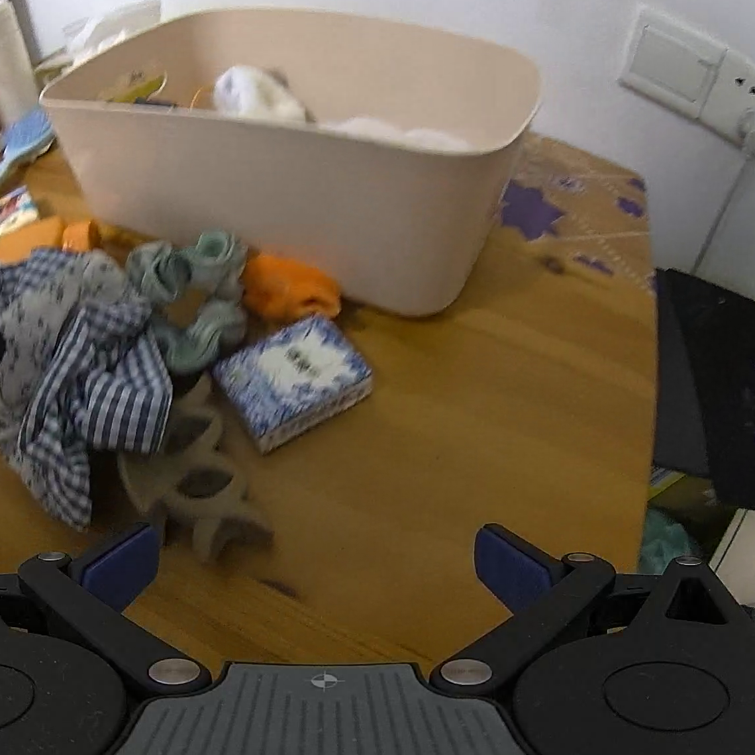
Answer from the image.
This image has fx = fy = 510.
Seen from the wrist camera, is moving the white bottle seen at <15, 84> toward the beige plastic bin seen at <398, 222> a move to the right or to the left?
right

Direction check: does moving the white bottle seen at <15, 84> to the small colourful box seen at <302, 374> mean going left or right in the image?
right

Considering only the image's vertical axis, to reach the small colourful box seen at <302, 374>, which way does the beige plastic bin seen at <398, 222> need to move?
down

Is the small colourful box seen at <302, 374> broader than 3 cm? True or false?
true

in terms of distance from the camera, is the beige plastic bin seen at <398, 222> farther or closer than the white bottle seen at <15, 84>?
closer

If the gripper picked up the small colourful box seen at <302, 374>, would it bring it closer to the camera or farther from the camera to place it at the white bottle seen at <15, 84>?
farther

